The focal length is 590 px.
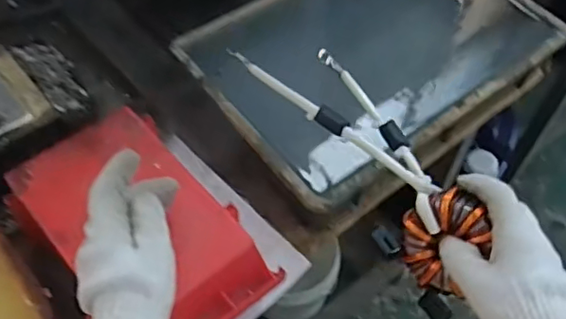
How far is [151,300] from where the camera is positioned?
0.426 metres

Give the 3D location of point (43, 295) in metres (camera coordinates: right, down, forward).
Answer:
(-0.217, 0.124, 0.539)

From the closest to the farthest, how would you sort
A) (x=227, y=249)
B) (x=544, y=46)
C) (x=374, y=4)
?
(x=227, y=249)
(x=544, y=46)
(x=374, y=4)

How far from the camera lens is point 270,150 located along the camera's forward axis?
642mm

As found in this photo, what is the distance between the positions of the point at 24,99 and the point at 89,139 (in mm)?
118

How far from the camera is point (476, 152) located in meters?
1.292

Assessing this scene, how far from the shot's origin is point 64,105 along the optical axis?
0.644 metres

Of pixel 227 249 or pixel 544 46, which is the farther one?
pixel 544 46

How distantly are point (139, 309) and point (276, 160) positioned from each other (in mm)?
256

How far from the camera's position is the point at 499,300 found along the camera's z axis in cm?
40.7

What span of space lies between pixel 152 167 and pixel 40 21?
0.390 meters

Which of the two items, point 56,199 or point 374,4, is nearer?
point 56,199

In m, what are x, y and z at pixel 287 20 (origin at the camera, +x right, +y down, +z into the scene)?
(0.007, -0.184, 0.785)

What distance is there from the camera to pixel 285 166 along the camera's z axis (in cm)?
63.0

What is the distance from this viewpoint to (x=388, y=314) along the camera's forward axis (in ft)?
4.649

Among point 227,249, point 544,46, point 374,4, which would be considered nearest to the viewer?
point 227,249

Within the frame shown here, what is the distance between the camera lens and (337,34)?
0.798m

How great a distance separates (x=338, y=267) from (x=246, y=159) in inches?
25.62

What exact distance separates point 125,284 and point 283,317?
87.0cm

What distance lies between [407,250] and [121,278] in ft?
0.776

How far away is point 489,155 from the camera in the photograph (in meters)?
1.285

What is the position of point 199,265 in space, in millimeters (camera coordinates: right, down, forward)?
(-72, 92, 512)
